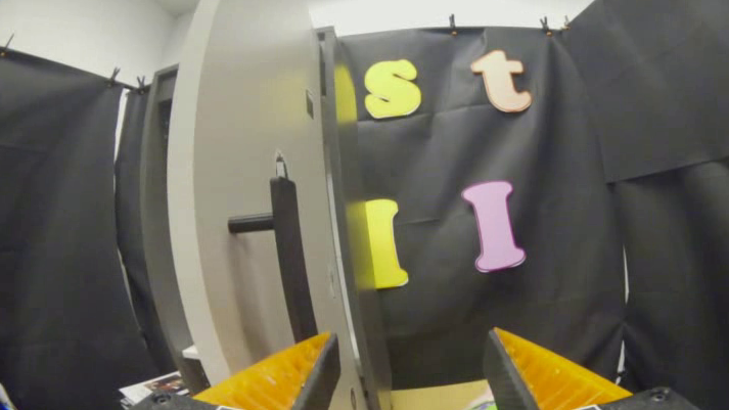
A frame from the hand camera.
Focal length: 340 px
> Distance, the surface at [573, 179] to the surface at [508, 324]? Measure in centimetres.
38.1 cm
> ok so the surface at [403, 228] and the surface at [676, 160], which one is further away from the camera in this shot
the surface at [403, 228]
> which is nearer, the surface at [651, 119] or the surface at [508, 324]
the surface at [651, 119]
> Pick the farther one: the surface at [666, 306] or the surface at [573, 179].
the surface at [573, 179]
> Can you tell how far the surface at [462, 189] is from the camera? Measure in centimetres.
64.4 cm
